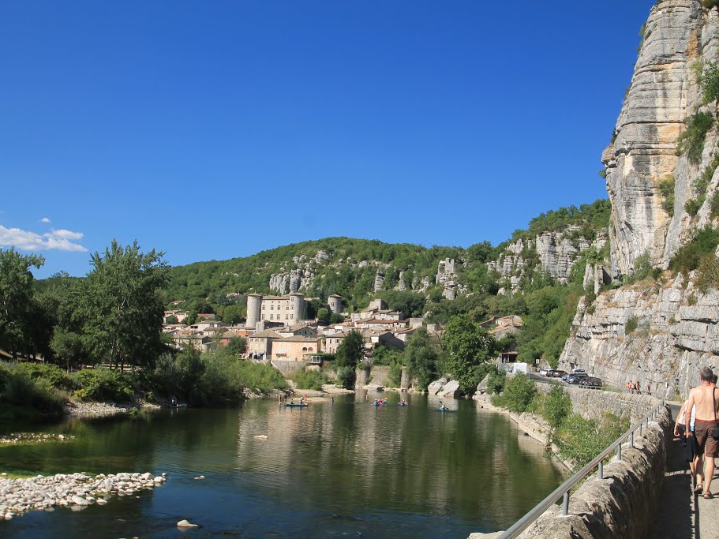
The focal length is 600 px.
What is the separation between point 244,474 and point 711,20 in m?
39.0

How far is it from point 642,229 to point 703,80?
1060 cm

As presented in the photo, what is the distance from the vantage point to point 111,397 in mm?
42411

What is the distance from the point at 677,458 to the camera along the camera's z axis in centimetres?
1109

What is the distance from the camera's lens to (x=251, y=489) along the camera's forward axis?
2132 centimetres

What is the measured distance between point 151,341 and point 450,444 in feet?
86.1

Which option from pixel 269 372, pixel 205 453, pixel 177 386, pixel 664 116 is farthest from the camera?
pixel 269 372

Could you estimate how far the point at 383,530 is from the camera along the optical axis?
16847 mm

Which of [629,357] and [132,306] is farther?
[132,306]

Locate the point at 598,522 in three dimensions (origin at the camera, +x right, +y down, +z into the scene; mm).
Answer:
(2041, 2161, 5093)

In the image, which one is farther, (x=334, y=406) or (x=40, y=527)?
(x=334, y=406)

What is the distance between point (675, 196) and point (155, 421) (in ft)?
117

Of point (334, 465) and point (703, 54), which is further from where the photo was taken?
point (703, 54)

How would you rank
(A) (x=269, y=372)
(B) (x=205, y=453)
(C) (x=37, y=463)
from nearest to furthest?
(C) (x=37, y=463)
(B) (x=205, y=453)
(A) (x=269, y=372)

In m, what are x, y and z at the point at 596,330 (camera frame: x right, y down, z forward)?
(17.05, 4.37, 42.97)

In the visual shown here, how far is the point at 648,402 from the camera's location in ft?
64.1

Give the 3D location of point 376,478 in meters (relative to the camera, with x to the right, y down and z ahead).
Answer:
(0.65, 8.19, 23.62)

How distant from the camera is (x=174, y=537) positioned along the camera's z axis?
15822mm

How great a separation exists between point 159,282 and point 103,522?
108ft

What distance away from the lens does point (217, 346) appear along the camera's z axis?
244 ft

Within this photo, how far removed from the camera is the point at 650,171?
40856 millimetres

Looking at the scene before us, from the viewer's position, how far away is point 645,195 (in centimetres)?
4099

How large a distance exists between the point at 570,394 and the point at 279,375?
41629mm
